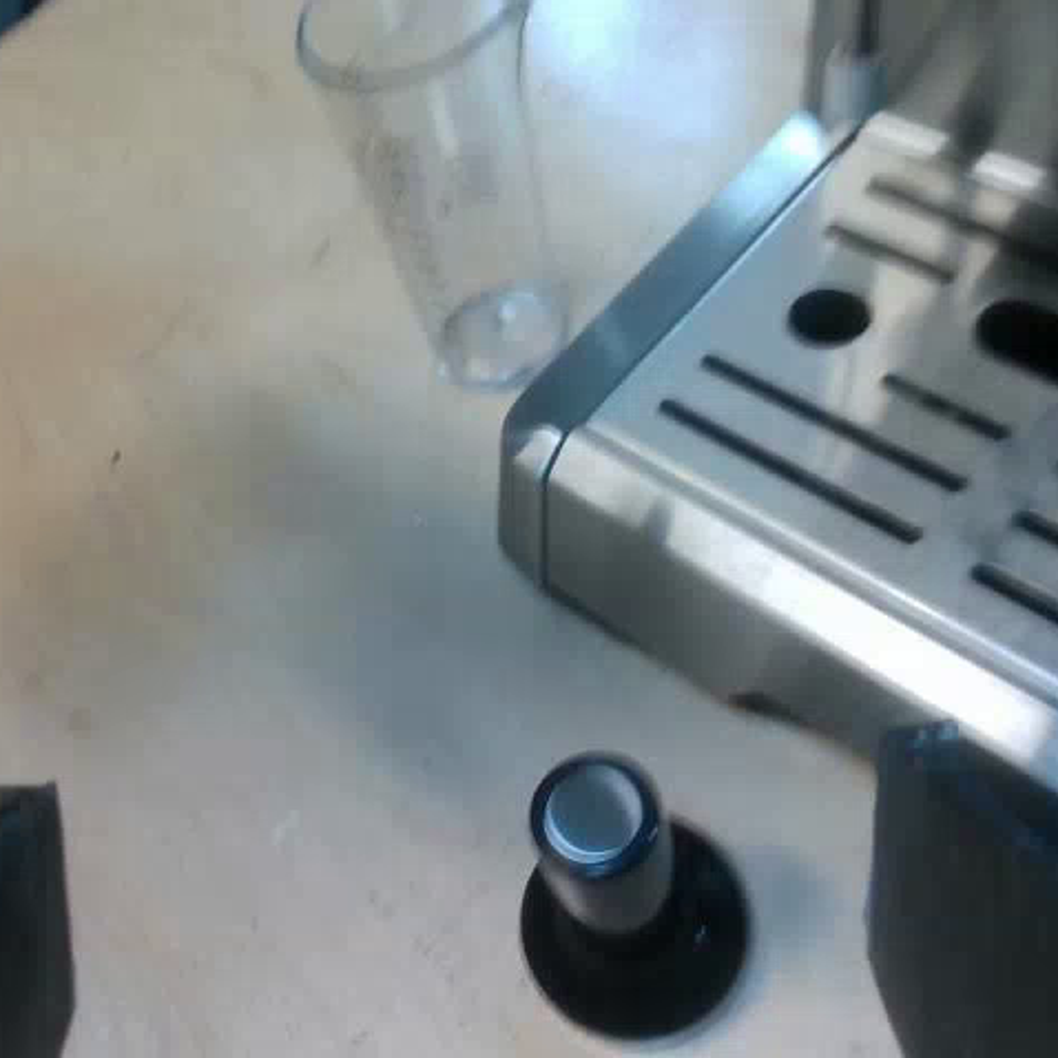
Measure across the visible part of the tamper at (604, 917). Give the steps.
Real span ≈ 4.8 cm
Edge pixels: (538, 980), (696, 832)
Span in pixels = √((696 - 538)² + (980 - 832)²) = 216 px
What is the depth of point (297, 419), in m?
0.41
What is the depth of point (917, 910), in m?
0.10
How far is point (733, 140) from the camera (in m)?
0.43
